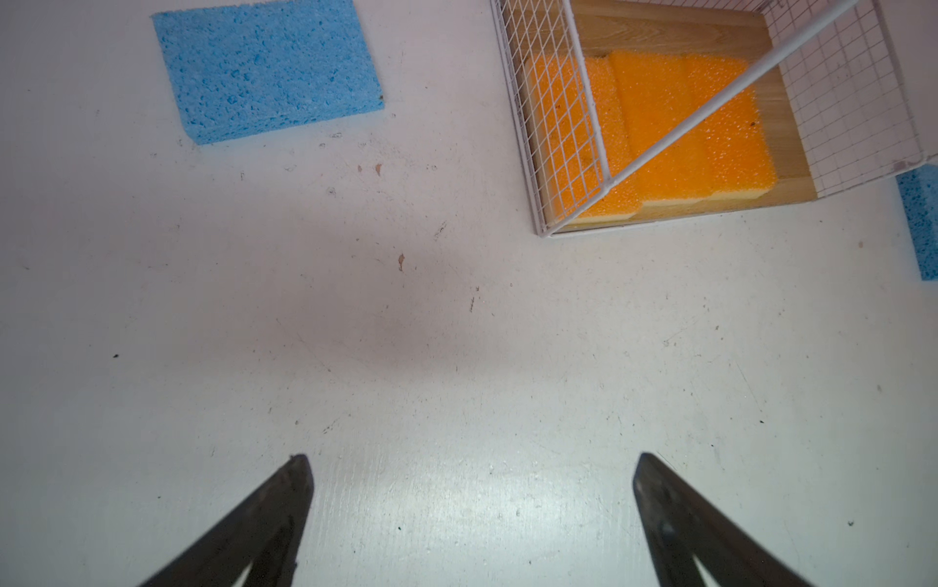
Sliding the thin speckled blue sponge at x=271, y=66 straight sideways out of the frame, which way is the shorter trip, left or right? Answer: left
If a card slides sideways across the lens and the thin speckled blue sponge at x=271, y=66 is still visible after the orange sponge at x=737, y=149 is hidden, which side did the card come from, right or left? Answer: right
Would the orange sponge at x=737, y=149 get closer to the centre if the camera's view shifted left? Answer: no
